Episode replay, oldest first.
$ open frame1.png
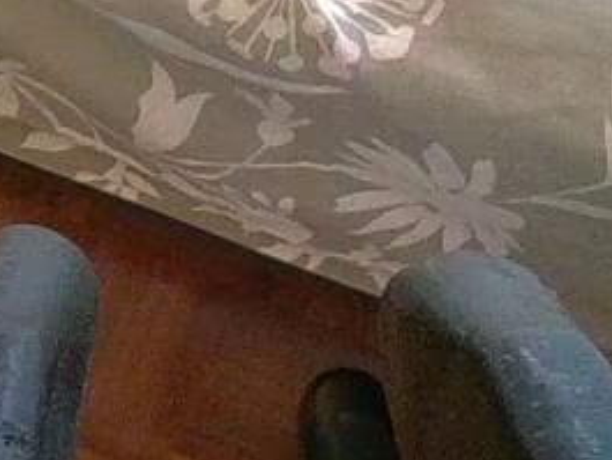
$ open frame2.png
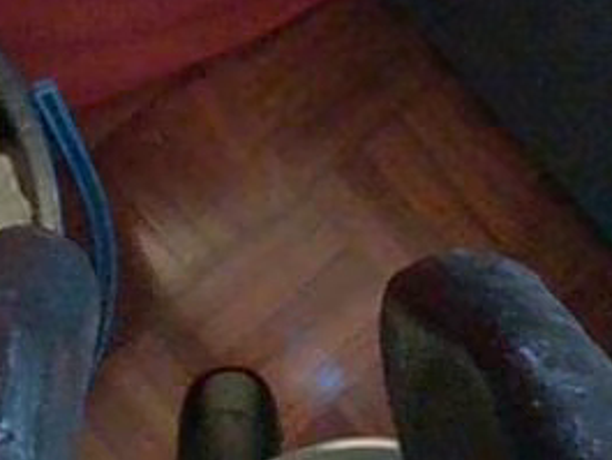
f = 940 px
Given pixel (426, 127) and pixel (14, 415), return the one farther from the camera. Pixel (426, 127)
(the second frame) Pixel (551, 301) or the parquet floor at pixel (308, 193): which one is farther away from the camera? The parquet floor at pixel (308, 193)
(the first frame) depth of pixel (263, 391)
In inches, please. 27.4 inches
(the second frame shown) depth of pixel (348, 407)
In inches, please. 26.3 inches
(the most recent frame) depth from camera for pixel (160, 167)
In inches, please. 26.2 inches
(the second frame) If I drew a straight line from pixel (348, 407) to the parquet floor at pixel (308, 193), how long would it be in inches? 6.1 inches
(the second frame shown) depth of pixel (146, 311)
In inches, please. 25.9 inches
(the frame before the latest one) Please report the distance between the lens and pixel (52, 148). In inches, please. 18.4 inches
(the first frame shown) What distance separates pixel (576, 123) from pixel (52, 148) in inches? 10.5 inches
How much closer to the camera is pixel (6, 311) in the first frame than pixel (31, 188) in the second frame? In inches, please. 13.5 inches
